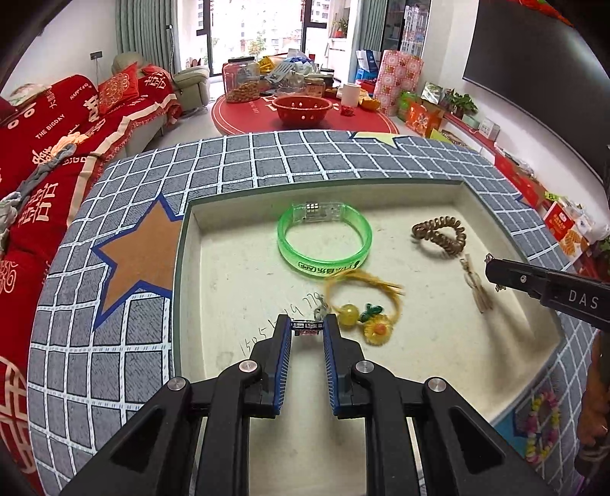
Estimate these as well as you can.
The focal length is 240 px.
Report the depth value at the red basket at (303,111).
550 millimetres
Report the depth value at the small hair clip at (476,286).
170 millimetres
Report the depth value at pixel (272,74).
885 millimetres
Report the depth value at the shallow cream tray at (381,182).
202 millimetres
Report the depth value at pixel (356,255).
163 millimetres
